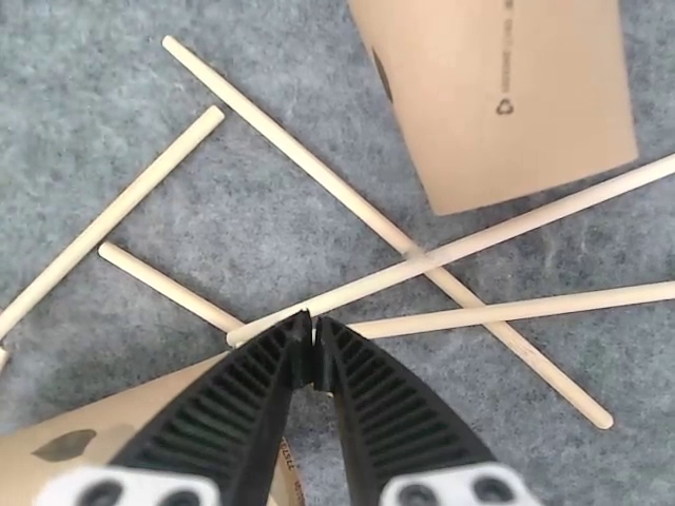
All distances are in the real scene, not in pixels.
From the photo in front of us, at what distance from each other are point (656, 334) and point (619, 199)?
4.6 centimetres

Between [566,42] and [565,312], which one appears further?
[565,312]

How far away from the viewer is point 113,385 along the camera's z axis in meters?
0.168

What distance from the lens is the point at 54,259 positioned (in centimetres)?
16.8

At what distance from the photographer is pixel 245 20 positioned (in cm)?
16.5

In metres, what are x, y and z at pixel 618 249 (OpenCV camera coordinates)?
(0.093, 0.000, 0.158)

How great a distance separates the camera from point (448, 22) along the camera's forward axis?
10.2cm

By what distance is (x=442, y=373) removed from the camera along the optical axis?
0.161 metres

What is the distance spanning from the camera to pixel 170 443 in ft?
0.279

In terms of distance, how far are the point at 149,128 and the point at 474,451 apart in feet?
0.470

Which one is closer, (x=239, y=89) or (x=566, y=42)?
(x=566, y=42)

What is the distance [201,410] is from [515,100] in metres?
0.091

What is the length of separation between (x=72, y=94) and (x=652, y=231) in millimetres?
201

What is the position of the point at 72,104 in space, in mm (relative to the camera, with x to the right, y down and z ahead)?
(-91, -50, 167)

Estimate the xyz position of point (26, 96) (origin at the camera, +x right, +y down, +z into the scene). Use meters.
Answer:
(-0.108, -0.054, 0.168)

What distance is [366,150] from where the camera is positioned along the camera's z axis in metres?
0.163

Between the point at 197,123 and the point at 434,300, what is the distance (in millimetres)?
100

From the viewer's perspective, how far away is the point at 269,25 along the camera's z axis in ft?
0.540

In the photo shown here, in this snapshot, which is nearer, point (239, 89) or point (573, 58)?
point (573, 58)

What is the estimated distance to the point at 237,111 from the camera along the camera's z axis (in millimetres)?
162

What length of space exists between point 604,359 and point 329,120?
121 millimetres
